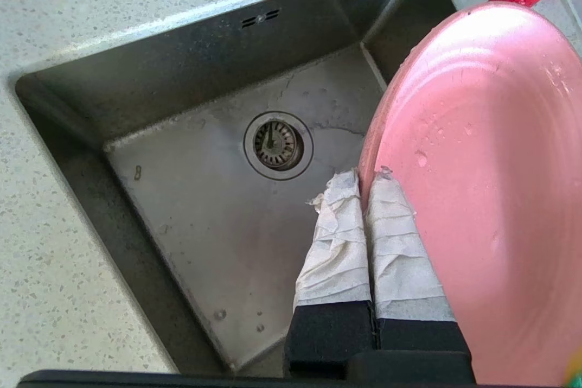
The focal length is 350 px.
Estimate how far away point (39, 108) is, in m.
0.329
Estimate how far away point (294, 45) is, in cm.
54.7
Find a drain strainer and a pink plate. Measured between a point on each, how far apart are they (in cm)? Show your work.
Drain strainer: at (276, 136), depth ≈ 60.0 cm
Pink plate: at (488, 137), depth ≈ 19.5 cm
Offset in the image plane ≈ 18.7 cm
Depth offset = 60.0 - 19.5 = 40.5 cm
Distance = √(offset in the image plane² + depth offset²) = √(18.7² + 40.5²) = 44.6 cm
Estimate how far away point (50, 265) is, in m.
0.285
